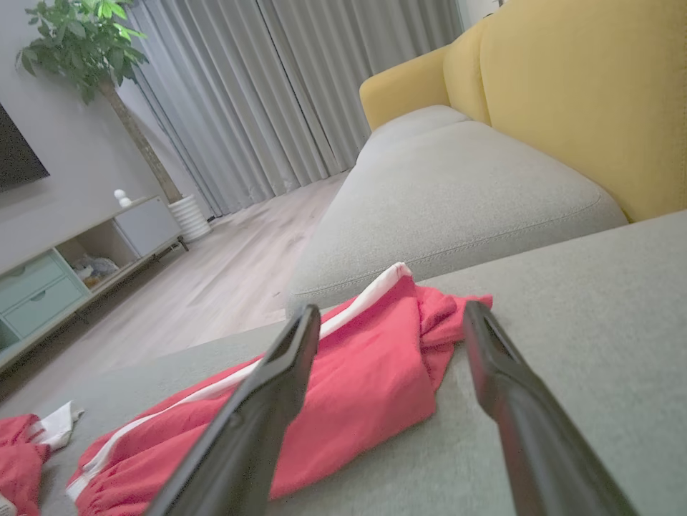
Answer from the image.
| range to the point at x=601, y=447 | 15 centimetres |
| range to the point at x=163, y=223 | 286 centimetres |
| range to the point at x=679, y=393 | 15 centimetres |
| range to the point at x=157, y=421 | 24 centimetres |
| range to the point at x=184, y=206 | 320 centimetres |
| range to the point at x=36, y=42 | 265 centimetres |
